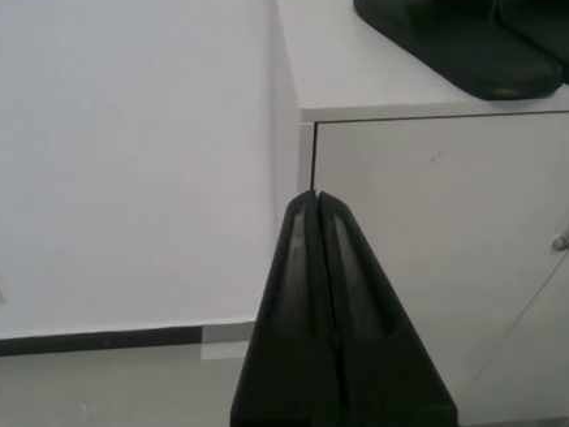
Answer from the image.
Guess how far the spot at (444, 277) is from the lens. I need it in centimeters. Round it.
37 centimetres.
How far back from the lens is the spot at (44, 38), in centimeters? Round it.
45 centimetres.
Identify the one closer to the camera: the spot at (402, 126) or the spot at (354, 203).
The spot at (402, 126).
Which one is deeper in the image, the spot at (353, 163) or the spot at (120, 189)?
The spot at (120, 189).
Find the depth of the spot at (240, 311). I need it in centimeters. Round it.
82 centimetres.
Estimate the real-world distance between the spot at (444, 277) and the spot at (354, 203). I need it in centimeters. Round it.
13 centimetres.
